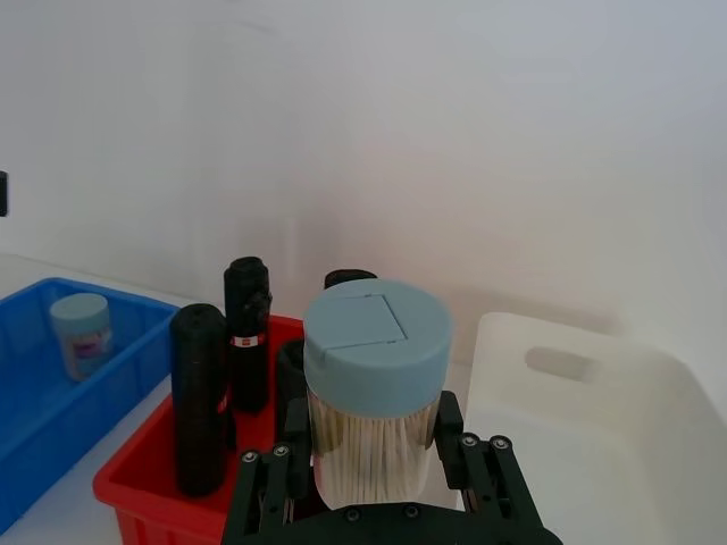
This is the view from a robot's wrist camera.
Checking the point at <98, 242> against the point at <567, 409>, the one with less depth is the point at <567, 409>.
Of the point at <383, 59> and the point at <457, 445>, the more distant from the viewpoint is the point at <383, 59>.
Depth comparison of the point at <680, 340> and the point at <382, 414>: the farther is the point at <680, 340>.
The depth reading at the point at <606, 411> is 46.4cm.
